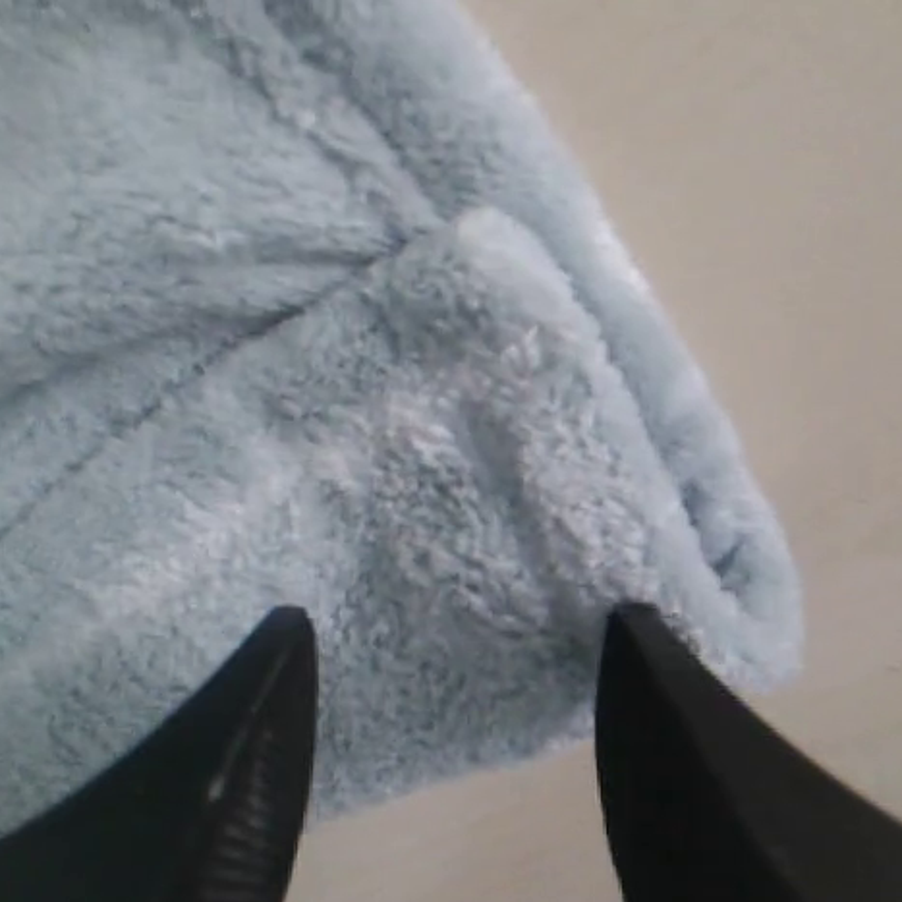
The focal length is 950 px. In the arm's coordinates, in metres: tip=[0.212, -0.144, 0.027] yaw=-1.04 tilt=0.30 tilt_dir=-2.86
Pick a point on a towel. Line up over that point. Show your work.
Towel: at (253, 310)
Spot straight below the gripper: (469, 608)
Gap right in the picture ≈ -0.029 m
Gap up in the picture ≈ 0.036 m
Picture right, in the arm's axes = (cos(yaw), sin(yaw)) = (cos(-1.04), sin(-1.04)) = (0.506, -0.862)
Picture up, in the arm's axes = (-sin(yaw), cos(yaw)) = (0.862, 0.506)
Move = gap right · picture right + gap up · picture up = -0.029 · (0.506, -0.862) + 0.036 · (0.862, 0.506) = (0.016, 0.043) m
New position = tip + move = (0.212, -0.144) + (0.016, 0.043) = (0.228, -0.101) m
Distance to move = √(0.016² + 0.043²) = 0.046 m
Lined up already (within 0.02 m)? 0.046 ≥ 0.02, so no
